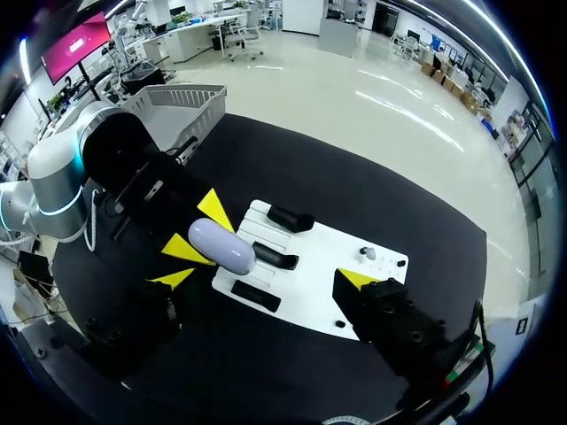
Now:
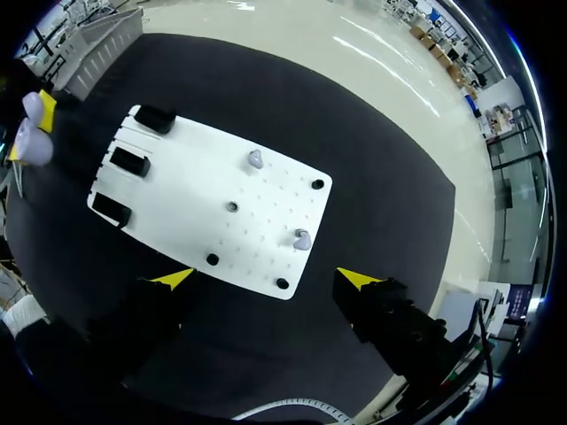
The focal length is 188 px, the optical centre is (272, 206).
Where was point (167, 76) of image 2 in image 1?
[276, 173]
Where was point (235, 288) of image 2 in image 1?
[350, 342]
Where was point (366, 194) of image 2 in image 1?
[427, 263]
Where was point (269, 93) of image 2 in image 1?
[362, 195]
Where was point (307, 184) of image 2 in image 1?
[395, 264]
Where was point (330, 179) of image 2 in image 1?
[407, 257]
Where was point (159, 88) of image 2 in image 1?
[272, 184]
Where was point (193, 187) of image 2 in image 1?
[324, 275]
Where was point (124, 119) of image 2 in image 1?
[247, 212]
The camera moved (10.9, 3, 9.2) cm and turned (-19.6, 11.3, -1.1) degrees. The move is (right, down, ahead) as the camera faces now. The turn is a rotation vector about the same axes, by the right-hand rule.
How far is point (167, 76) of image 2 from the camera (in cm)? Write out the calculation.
Same point in image 1: (276, 173)
Lens distortion: too large to triangulate
Depth ≈ 20.4 cm
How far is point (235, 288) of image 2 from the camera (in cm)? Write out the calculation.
Same point in image 1: (350, 342)
Lens distortion: too large to triangulate
Depth ≈ 19.7 cm
